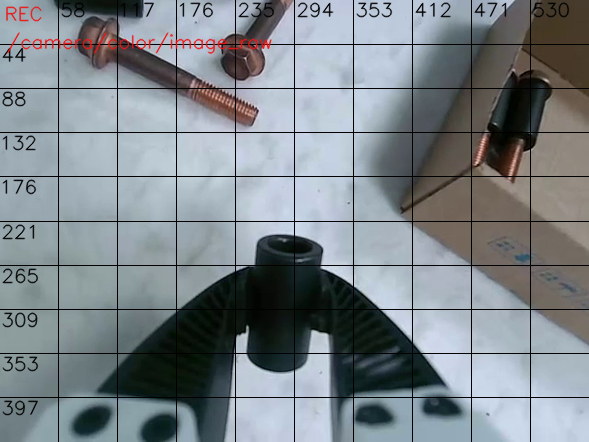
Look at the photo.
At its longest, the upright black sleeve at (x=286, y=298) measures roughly 4.1 cm.
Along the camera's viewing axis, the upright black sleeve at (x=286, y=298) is 11.5 cm out.
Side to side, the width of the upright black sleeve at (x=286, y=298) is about 2.0 cm.
